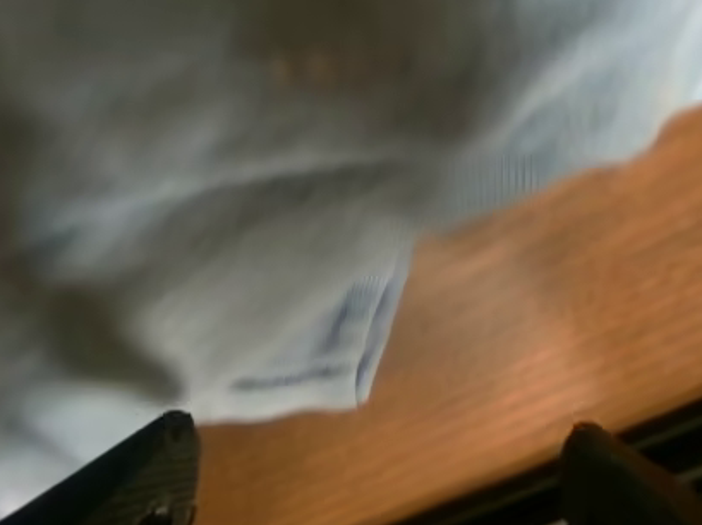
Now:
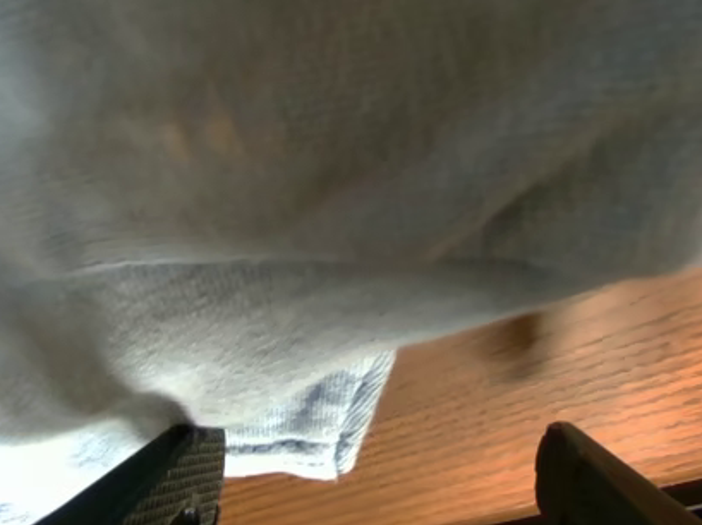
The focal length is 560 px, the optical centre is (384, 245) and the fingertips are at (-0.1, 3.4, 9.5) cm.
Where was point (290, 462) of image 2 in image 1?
[316, 393]
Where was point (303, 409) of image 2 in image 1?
[330, 330]
